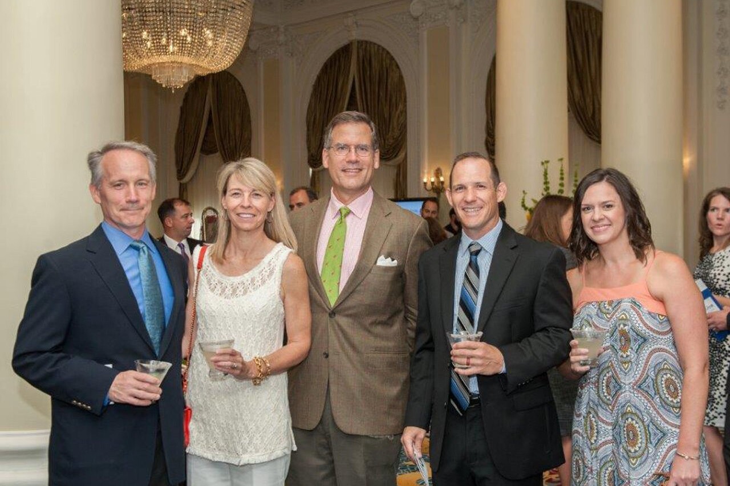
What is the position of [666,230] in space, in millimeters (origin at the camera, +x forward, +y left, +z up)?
(6719, -2449, 102)

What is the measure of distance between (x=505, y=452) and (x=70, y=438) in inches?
54.4

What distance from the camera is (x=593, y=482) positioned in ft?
9.46

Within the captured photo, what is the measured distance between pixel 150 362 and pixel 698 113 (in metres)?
9.36

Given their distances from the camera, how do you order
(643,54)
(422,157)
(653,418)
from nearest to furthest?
(653,418), (643,54), (422,157)

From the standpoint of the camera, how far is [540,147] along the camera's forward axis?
24.0ft

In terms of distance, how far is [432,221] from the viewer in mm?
8891

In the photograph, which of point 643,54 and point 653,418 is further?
point 643,54

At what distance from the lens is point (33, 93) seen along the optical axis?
3010mm

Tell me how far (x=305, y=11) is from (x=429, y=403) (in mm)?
12847

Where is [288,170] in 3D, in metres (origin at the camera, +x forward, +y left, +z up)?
(15.20, 1.40, 1.33)

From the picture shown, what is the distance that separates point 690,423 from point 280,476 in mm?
1395

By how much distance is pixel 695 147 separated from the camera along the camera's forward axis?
10.1m

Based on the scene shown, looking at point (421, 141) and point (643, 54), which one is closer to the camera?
point (643, 54)

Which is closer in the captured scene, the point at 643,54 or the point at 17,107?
the point at 17,107

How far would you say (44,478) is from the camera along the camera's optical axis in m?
3.05

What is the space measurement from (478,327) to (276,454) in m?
0.82

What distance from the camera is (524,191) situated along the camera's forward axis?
7.25 metres

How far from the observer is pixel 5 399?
9.94ft

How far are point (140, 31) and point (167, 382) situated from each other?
757 centimetres

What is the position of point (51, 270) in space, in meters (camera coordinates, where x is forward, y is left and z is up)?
(2.35, 0.89, -0.08)

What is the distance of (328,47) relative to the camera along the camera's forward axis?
14.6 meters

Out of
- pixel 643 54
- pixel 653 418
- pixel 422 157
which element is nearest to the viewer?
pixel 653 418
